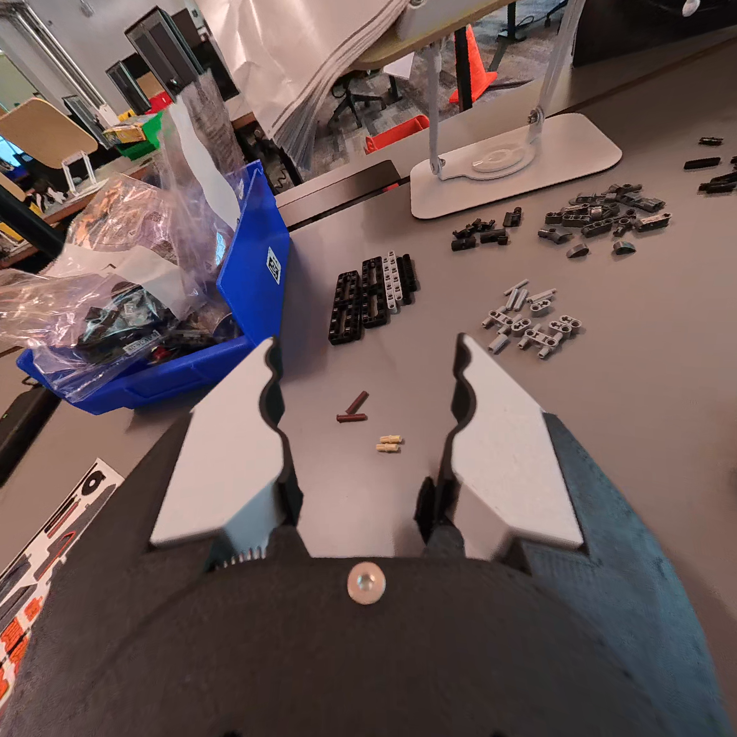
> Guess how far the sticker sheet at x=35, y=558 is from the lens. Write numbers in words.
Eleven inches
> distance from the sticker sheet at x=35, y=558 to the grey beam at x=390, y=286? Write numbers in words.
Sixteen inches
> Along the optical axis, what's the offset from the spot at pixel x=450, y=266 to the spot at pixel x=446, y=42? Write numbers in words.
One hundred forty-one inches
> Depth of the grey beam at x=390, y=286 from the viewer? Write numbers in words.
Thirteen inches
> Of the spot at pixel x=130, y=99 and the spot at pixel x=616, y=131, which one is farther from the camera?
The spot at pixel x=130, y=99
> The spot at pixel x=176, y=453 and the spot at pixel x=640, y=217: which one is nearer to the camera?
The spot at pixel x=176, y=453
